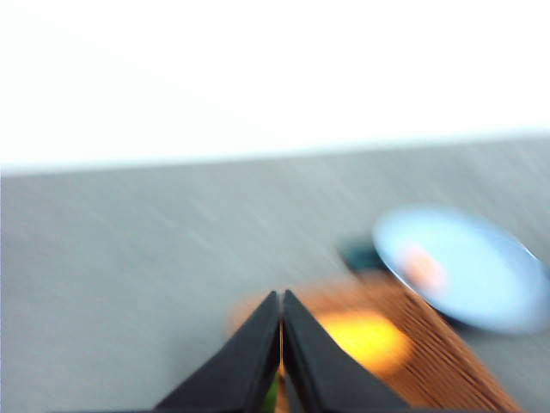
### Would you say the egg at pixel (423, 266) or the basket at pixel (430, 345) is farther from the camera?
The egg.

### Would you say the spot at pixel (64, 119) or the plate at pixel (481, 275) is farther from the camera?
The spot at pixel (64, 119).

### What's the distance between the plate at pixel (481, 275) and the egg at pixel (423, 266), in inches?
Roughly 3.0 inches.

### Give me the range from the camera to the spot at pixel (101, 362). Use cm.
Roughly 38.5 centimetres.

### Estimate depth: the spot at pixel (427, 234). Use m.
Roughly 0.596 metres.

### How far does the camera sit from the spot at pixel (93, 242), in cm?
Roughly 54.1 centimetres.

